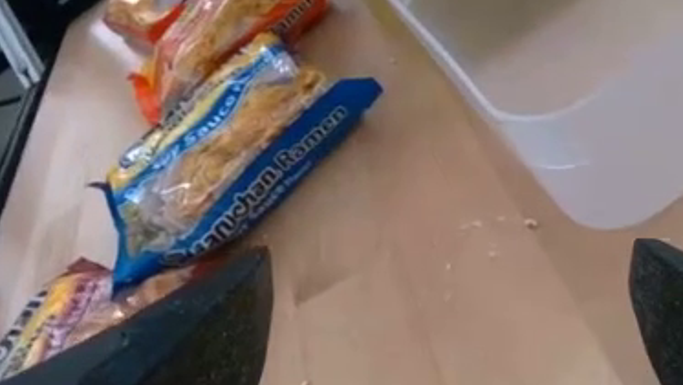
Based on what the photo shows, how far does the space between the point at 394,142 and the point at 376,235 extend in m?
0.05

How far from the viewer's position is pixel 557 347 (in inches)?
6.67

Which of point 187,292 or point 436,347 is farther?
point 436,347

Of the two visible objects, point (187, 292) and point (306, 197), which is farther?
point (306, 197)

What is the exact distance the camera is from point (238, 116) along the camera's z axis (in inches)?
11.25

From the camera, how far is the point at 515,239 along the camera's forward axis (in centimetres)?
19.9

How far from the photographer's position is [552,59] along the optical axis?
0.24 m

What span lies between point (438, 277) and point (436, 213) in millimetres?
28

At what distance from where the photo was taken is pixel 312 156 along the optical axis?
27.4cm

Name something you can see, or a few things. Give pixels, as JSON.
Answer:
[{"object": "clear tray", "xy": [674, 8]}]

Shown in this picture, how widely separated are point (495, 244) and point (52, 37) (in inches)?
24.63

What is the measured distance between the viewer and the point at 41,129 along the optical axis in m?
0.53

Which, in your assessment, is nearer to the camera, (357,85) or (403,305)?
(403,305)

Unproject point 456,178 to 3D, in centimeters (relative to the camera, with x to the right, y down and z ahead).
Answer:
(4.6, -0.5, 23.1)

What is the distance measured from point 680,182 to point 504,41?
0.11 meters

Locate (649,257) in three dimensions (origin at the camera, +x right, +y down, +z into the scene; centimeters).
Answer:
(5.2, 1.1, 9.6)

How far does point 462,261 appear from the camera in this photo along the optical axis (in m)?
0.21

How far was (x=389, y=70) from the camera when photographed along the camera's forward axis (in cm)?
29.9
